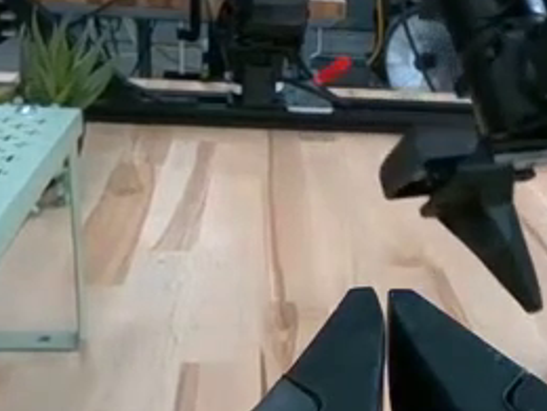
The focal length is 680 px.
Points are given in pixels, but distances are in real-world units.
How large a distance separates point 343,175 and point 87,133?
0.27 meters

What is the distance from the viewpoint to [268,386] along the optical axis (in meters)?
0.37

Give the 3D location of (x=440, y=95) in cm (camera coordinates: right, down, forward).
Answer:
(21.4, -13.9, 85.8)

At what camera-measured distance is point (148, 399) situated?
35.4 cm

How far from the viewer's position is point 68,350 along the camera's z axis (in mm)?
388

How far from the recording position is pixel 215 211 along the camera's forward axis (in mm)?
559

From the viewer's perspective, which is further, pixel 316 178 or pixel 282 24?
pixel 282 24

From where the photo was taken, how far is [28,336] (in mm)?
395

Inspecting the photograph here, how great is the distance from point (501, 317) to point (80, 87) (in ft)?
1.21

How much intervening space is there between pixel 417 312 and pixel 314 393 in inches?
1.10

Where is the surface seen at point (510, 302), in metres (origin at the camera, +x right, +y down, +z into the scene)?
(0.159, 0.065, 0.448)

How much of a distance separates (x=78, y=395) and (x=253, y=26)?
0.45 m

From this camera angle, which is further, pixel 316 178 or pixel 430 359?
pixel 316 178

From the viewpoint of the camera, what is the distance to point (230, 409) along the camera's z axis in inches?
13.73

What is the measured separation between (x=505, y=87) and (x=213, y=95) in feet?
1.59

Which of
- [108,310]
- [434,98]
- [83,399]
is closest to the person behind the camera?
[83,399]

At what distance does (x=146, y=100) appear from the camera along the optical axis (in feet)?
2.51

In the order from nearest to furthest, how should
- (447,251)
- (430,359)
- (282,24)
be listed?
(430,359) → (447,251) → (282,24)

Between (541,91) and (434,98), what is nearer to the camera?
(541,91)

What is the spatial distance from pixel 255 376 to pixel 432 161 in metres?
0.15

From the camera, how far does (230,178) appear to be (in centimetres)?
62.7

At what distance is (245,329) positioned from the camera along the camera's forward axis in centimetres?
41.2

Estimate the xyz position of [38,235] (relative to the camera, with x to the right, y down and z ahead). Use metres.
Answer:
(-0.168, 0.021, 0.512)
